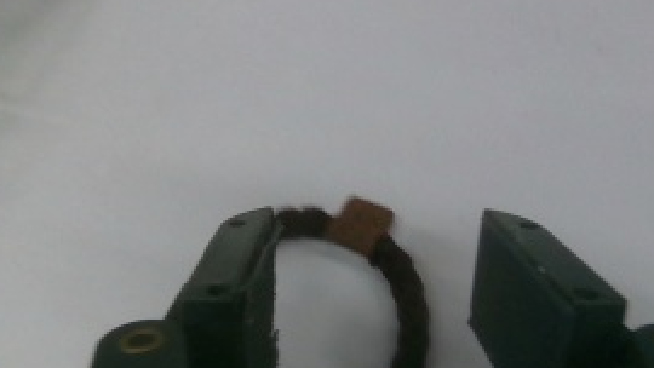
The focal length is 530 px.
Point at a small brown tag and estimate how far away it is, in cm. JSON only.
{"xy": [362, 223], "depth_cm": 14.2}
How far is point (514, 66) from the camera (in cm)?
17.4
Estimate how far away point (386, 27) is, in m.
0.19
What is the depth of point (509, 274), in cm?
8.4
